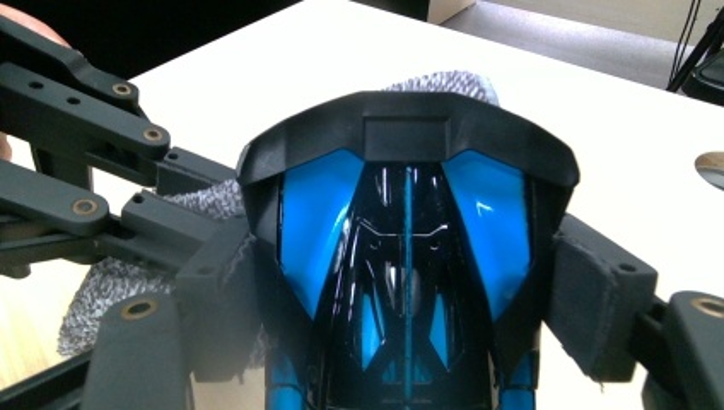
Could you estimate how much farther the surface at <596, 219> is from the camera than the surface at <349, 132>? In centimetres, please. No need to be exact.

18 centimetres

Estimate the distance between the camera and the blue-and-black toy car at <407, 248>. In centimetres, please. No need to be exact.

7 centimetres

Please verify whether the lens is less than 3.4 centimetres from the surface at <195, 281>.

no

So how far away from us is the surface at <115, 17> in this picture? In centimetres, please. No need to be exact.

70 centimetres

